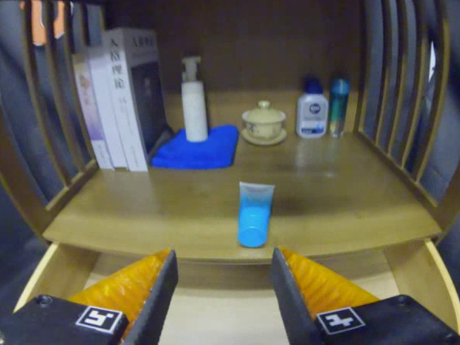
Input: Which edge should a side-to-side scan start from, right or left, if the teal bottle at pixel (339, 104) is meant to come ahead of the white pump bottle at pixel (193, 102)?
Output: Right.
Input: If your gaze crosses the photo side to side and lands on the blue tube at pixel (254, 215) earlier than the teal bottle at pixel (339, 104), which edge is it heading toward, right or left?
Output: Right.
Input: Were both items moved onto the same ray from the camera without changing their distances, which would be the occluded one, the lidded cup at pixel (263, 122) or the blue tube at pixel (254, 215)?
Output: The lidded cup.
